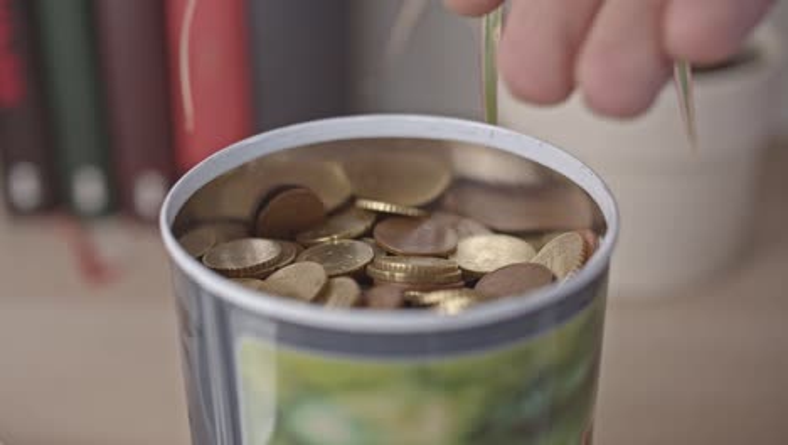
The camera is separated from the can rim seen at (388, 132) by 428mm.
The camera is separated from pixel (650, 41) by 434mm.
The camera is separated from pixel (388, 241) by 437mm.
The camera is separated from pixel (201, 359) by 379mm.
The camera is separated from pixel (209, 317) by 368mm.
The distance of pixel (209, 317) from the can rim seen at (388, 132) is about 81mm.
